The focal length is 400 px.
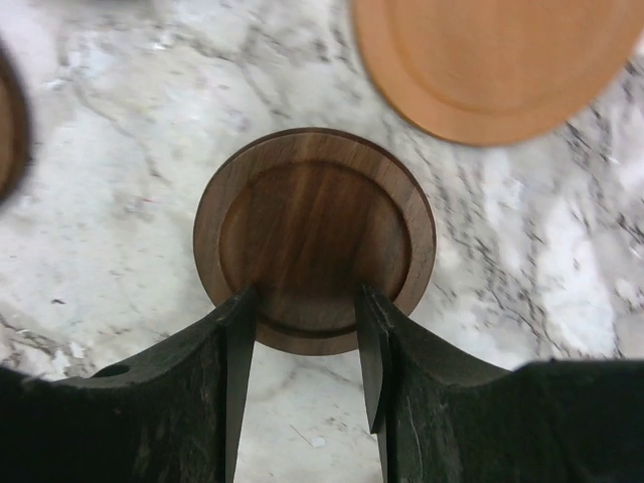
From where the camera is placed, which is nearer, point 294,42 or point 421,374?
point 421,374

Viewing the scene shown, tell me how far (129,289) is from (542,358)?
17.6cm

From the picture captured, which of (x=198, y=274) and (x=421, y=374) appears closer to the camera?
(x=421, y=374)

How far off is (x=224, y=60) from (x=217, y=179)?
3.9 cm

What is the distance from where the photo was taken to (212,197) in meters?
0.137

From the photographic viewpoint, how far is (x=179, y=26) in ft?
0.411

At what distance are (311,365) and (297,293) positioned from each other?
0.041m

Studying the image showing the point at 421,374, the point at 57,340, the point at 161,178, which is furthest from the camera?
the point at 57,340

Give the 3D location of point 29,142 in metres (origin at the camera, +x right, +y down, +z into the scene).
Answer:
(-0.104, -0.036, 0.138)

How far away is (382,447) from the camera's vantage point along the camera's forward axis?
9.5 cm

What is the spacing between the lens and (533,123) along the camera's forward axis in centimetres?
12.7

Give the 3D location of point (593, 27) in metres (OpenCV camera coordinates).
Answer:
(0.081, -0.065, 0.117)

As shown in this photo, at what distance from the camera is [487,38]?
0.119 m

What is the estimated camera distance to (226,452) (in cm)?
9.8

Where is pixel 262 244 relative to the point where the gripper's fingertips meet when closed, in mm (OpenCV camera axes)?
(-15, -18, -6)

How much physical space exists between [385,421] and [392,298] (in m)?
0.066

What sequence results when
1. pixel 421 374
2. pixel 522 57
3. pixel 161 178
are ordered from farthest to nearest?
1. pixel 161 178
2. pixel 522 57
3. pixel 421 374

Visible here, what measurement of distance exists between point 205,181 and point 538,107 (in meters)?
0.115

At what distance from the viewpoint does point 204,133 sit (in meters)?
0.137

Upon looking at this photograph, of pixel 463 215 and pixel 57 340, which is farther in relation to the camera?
pixel 57 340

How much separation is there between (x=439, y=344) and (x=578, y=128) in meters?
0.098

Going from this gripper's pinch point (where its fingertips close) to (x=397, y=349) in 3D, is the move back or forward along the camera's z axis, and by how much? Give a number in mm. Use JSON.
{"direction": "back", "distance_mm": 64}

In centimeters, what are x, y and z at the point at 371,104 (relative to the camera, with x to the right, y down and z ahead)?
(1.6, -4.7, 13.3)

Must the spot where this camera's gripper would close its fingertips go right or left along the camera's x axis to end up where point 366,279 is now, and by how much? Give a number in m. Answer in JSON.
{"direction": "right", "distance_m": 0.023}

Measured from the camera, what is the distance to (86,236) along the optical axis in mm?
152

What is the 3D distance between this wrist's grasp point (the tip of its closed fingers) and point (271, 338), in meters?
0.026

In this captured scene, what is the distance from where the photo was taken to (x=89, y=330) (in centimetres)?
16.8
